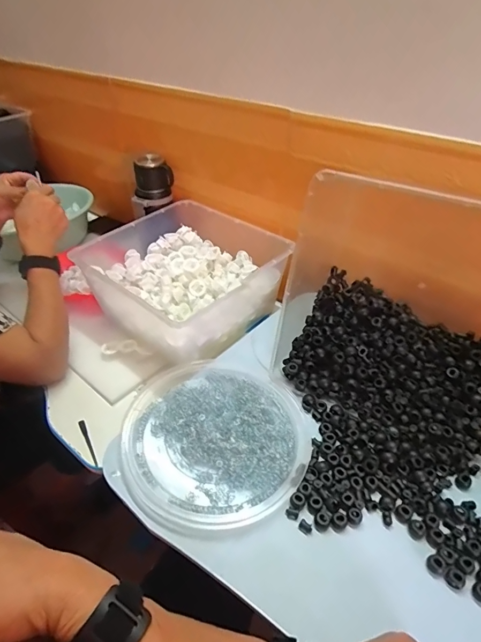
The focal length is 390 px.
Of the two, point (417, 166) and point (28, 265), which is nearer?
point (417, 166)

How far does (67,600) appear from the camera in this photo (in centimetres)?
24.5

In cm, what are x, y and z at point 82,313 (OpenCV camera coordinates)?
(-31.3, -1.3, 76.5)

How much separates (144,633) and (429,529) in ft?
1.065

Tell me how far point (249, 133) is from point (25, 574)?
0.728 metres

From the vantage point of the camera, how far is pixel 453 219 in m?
0.558

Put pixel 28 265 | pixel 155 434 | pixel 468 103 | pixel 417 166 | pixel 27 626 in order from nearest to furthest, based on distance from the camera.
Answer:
pixel 27 626 < pixel 155 434 < pixel 417 166 < pixel 28 265 < pixel 468 103

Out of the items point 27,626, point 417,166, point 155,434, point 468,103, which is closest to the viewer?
point 27,626

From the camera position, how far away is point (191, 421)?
49.8 cm

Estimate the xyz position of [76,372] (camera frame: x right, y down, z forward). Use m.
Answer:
(-0.285, 0.090, 0.662)

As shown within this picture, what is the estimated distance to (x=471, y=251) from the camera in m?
0.568

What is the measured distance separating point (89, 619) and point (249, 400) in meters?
0.324

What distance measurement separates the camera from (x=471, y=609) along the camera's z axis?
1.219 feet

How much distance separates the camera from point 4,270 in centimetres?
92.7

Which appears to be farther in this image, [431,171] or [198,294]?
[198,294]

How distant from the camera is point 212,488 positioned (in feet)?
1.468

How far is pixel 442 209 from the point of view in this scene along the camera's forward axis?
0.558 metres

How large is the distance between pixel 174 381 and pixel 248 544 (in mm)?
243

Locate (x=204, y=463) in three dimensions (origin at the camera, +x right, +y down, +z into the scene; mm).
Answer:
(-44, 175, 467)

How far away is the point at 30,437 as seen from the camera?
35.97 inches

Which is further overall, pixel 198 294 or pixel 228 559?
pixel 198 294

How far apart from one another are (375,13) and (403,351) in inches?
33.01

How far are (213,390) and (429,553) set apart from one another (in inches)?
12.44
